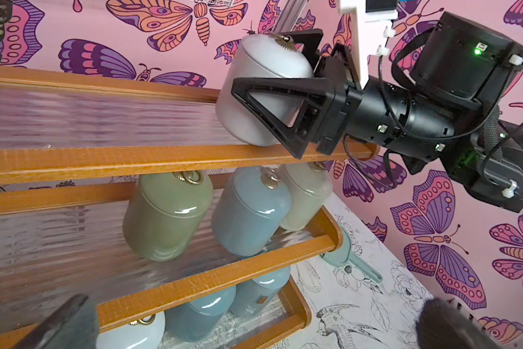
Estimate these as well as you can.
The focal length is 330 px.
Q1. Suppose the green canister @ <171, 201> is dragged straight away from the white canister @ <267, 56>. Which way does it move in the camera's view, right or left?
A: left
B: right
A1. A

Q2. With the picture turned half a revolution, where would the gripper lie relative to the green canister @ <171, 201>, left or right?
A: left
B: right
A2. A

